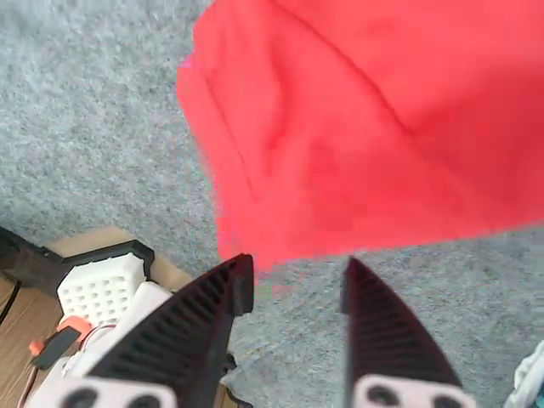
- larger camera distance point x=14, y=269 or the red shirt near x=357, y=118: point x=14, y=269
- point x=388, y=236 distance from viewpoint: 19.3cm
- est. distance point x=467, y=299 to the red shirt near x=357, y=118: 12.7cm
